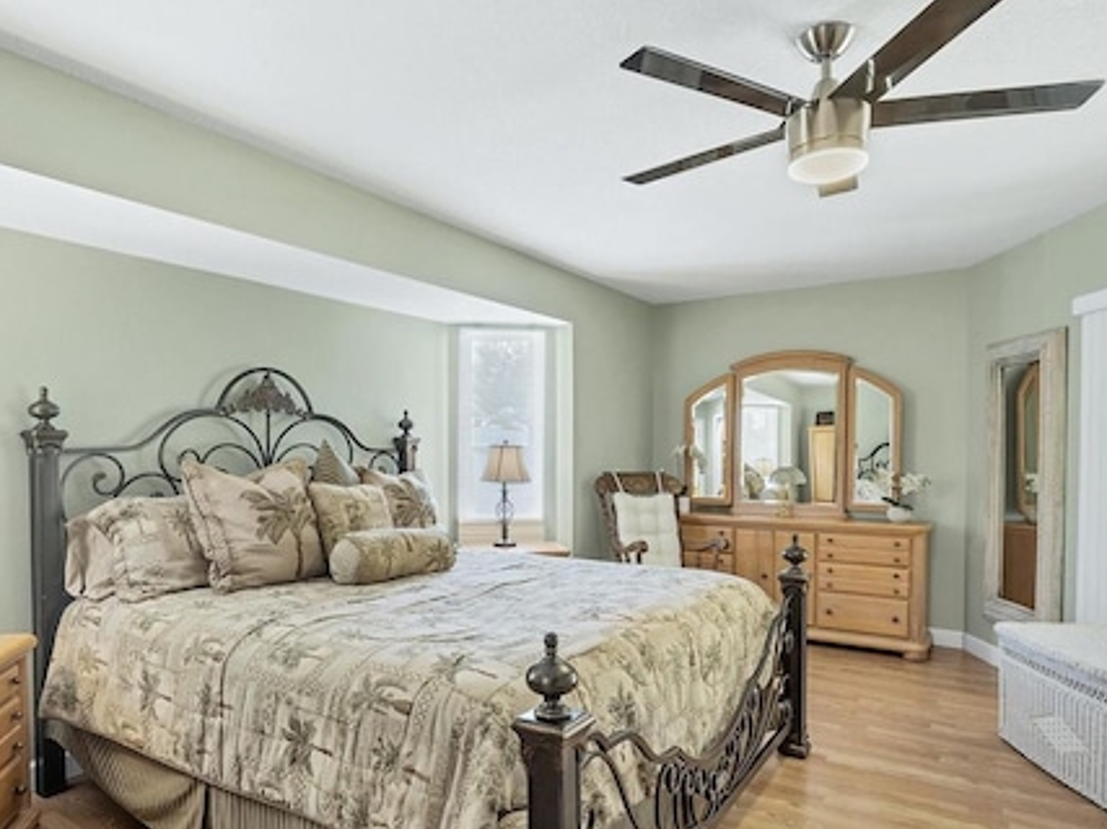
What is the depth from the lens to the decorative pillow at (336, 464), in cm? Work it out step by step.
Edges: (311, 479), (361, 479)
Physical size across the view ≈ 24.5 cm
Size in pixels = 361 − 311 = 50 px
Focal length ≈ 710 px
Distance = focal length × physical size / size in pixels = 710 × 24.5 / 50 = 347.9 cm
